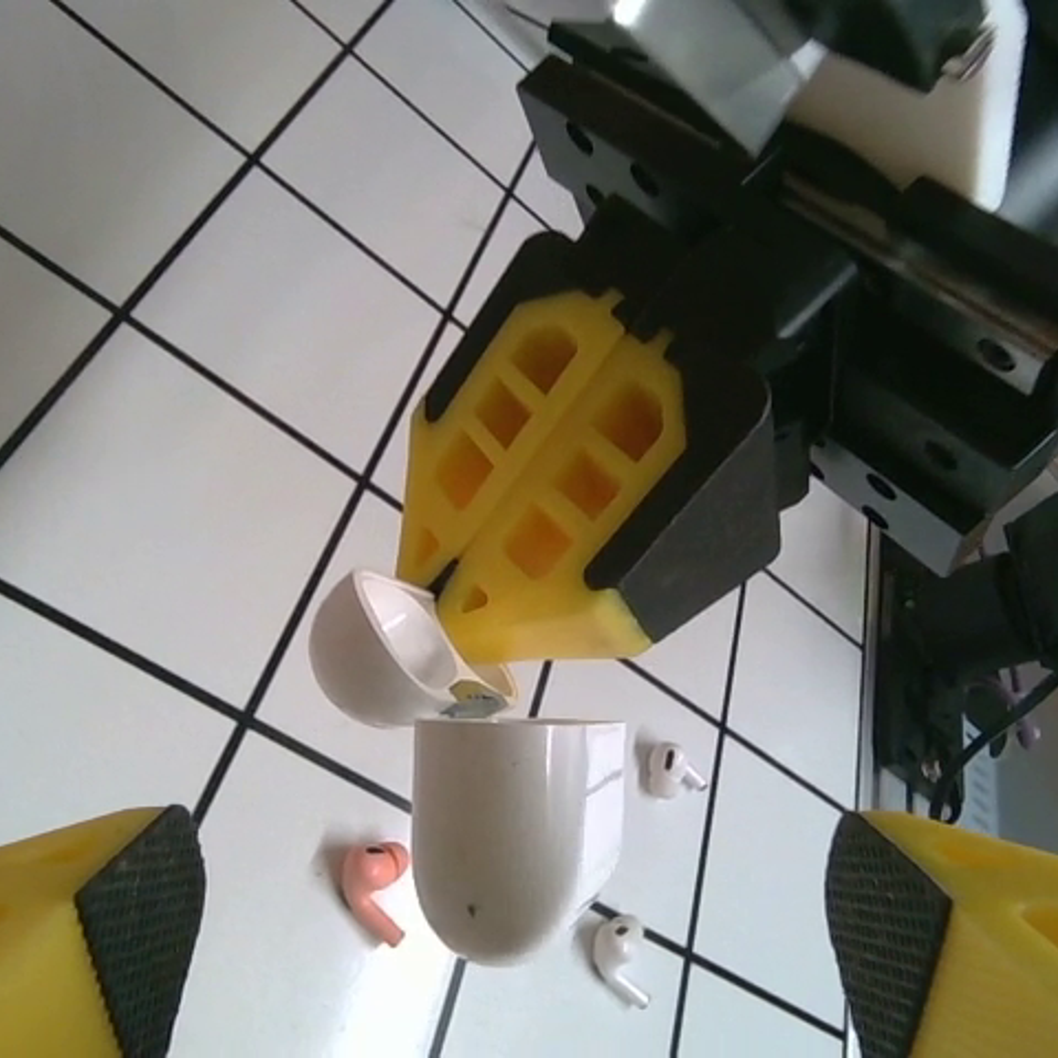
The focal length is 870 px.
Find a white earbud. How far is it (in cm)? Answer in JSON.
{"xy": [622, 935], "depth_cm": 31.9}
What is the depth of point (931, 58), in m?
0.084
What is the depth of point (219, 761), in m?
0.260
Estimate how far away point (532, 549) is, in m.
0.141
